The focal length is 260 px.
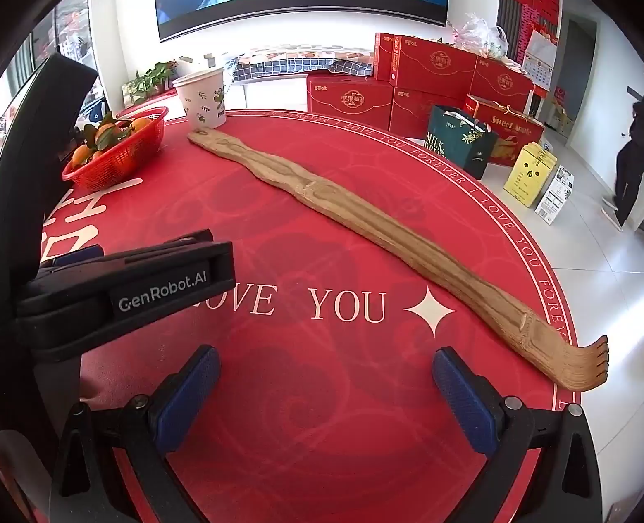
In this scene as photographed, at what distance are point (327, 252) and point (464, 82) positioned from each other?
137.0 cm

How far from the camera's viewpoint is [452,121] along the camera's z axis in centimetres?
86.1

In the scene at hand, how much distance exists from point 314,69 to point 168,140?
1.22m

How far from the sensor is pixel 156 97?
1245 millimetres

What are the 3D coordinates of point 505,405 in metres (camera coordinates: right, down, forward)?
(0.061, 0.047, 0.058)

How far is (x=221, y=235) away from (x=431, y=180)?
17.8 cm

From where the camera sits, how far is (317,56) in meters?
1.05

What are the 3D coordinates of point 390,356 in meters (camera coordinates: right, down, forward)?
(0.033, 0.045, 0.112)

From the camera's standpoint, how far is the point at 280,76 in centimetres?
114.1

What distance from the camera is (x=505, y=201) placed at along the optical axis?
3.012ft

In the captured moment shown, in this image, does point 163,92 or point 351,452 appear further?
point 163,92

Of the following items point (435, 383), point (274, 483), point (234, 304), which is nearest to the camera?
point (274, 483)

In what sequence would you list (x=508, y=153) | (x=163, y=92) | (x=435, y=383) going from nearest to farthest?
(x=435, y=383)
(x=508, y=153)
(x=163, y=92)

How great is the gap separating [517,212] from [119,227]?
4.213 feet

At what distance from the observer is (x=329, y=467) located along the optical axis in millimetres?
81

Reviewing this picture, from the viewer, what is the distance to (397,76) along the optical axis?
0.95 m

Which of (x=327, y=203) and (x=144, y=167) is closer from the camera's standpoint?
(x=327, y=203)

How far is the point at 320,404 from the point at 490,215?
19.2cm

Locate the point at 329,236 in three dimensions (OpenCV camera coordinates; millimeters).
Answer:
(5, -16, 161)

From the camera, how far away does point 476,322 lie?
121 millimetres

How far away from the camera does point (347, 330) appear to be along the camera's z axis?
0.399ft

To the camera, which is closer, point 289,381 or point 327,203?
point 289,381

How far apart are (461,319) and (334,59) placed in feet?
4.88
